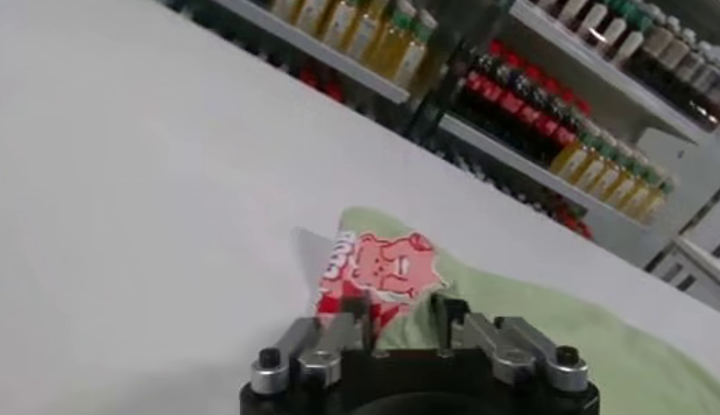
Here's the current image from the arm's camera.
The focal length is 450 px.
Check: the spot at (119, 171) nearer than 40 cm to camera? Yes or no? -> yes
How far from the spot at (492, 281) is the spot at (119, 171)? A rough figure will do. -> Looks like 27 cm.
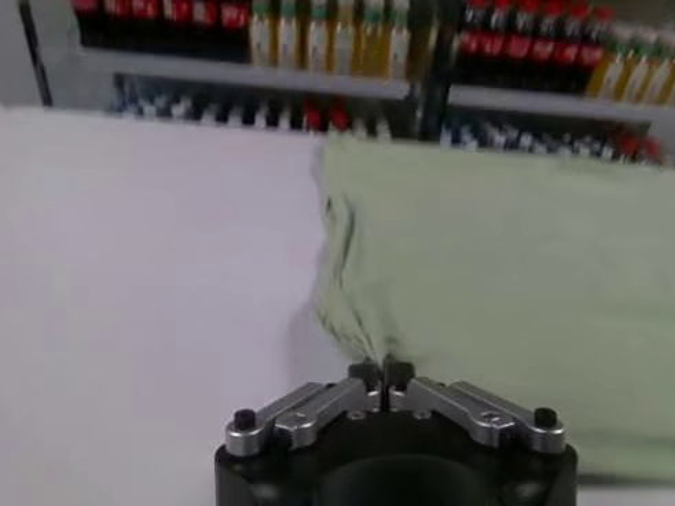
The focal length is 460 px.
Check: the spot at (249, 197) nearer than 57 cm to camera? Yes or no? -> yes
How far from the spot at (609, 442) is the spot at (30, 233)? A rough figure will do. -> Looks like 42 cm.
